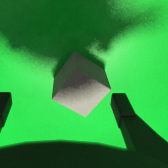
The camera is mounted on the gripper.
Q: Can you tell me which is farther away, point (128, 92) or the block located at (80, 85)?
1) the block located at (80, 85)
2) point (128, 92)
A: 2
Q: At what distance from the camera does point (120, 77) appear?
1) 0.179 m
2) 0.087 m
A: 1
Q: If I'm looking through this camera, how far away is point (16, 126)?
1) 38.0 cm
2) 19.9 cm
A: 2
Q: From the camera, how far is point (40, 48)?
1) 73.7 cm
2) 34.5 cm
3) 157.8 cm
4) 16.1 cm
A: 4
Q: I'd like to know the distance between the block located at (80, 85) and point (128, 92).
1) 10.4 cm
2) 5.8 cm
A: 2
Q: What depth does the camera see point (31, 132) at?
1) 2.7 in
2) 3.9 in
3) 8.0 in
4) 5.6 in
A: 3
